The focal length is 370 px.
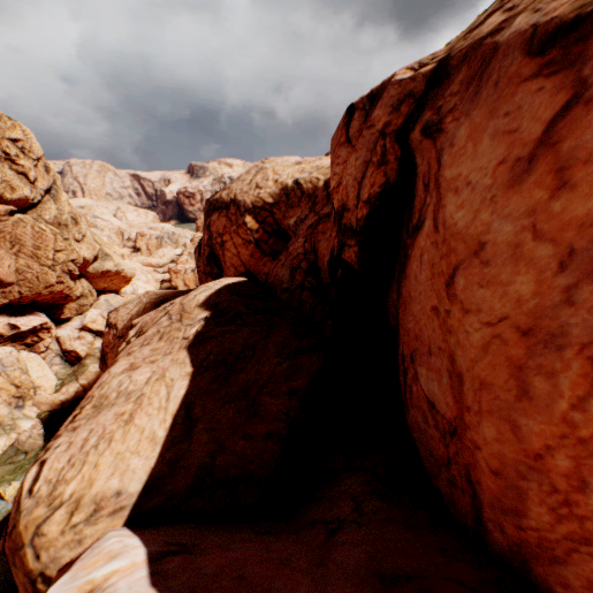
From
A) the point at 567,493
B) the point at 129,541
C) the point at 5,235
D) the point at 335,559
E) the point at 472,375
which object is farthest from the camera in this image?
the point at 5,235

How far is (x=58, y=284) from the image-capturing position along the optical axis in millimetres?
44127

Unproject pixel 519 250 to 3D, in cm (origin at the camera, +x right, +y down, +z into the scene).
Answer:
(318, -65, 518)

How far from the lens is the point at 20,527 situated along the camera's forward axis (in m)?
8.95

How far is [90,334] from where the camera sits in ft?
156

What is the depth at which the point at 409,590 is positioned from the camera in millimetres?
5479

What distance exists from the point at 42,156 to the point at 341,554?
5538 centimetres

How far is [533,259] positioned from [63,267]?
49.5 m

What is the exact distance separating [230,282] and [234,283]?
19cm

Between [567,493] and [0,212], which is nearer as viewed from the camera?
[567,493]

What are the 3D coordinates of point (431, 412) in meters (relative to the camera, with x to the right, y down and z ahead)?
(2.94, 2.53, 7.79)

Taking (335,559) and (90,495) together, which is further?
(90,495)

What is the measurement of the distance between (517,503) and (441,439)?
2.26m

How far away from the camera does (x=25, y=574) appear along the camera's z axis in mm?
8883

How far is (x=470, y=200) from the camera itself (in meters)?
6.54

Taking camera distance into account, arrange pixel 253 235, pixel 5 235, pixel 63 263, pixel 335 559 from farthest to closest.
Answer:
1. pixel 63 263
2. pixel 5 235
3. pixel 253 235
4. pixel 335 559

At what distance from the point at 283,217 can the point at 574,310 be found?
16.1 metres

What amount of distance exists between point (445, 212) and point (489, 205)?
4.84 ft

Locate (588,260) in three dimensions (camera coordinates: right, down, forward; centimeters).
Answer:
(331, -40, 409)

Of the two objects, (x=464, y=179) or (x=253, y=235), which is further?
(x=253, y=235)

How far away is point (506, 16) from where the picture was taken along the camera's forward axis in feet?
23.7

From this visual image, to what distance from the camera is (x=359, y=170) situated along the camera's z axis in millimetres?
11577

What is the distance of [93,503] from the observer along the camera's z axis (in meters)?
9.18
